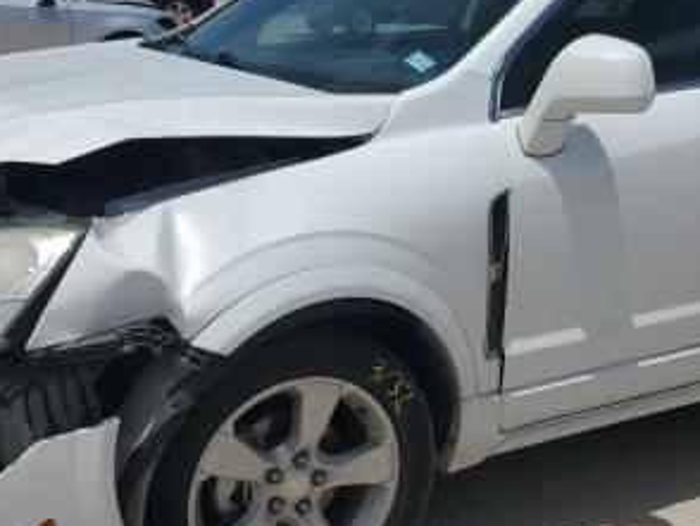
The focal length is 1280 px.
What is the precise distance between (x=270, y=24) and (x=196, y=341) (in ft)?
5.20

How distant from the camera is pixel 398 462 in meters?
3.17

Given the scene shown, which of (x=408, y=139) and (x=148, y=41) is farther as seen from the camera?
(x=148, y=41)

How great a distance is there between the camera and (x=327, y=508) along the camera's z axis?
3.25m

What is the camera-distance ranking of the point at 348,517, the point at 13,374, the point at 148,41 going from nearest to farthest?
the point at 13,374 → the point at 348,517 → the point at 148,41

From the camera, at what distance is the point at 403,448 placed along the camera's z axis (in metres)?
3.17

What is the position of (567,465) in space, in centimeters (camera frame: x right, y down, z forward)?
(72, 67, 420)

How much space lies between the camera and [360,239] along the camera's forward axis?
3.00 metres

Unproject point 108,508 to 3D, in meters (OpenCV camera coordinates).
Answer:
(-0.51, 0.52, 2.71)

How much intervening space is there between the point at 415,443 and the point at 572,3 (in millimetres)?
1249

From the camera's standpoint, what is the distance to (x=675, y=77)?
3.61m

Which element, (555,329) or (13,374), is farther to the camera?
(555,329)

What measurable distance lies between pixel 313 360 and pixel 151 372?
38 centimetres

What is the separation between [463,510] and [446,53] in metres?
1.41

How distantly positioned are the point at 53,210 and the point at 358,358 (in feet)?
2.55

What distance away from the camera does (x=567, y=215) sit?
3297 millimetres

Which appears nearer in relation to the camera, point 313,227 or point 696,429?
point 313,227

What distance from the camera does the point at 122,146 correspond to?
9.68ft

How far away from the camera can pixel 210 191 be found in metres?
2.93

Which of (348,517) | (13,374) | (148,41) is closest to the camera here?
(13,374)

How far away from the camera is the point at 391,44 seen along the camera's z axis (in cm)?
356

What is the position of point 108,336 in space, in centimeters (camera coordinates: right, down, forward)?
(-51, 16, 272)

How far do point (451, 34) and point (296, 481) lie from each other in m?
1.26
